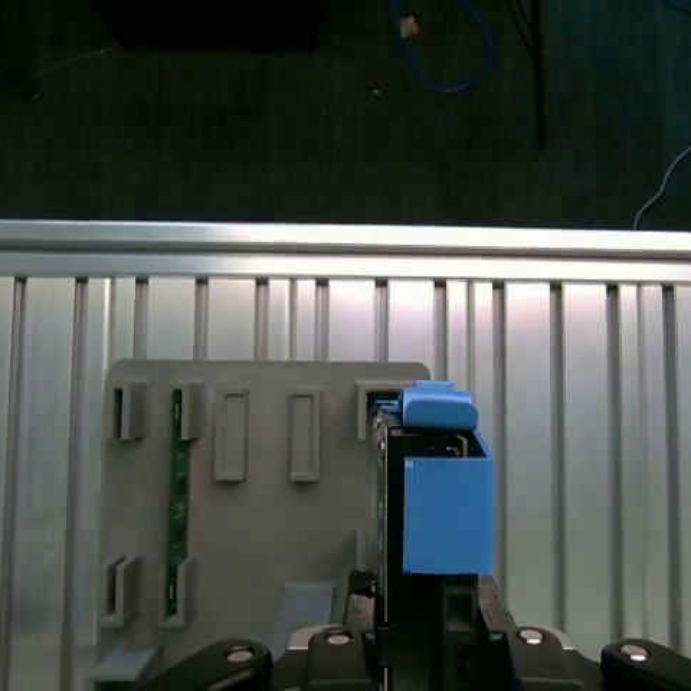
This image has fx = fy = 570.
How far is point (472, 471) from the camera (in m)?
0.12
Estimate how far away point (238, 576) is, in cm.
35.8
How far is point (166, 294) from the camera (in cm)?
37.4
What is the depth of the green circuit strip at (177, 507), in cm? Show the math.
Physical size ≈ 13.2 cm
Opposite edges: (174, 614), (181, 394)
Size in the image = √((181 − 174)² + (614 − 394)²) = 220 px
Depth = focal length × physical size ÷ size in the image = 570 × 13.2 ÷ 220 = 34.2 cm
